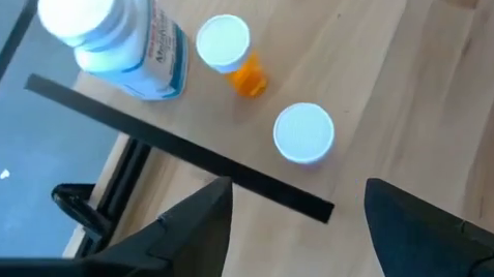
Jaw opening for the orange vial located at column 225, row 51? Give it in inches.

Around 0.8 in, I'd say.

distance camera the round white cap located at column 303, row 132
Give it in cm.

Roughly 14.6 cm.

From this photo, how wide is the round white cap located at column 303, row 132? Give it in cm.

Around 2.6 cm across.

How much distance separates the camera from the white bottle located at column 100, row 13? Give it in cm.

Close to 14.7 cm.

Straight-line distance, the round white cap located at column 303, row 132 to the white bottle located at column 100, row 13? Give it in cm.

Straight line: 10.4 cm.

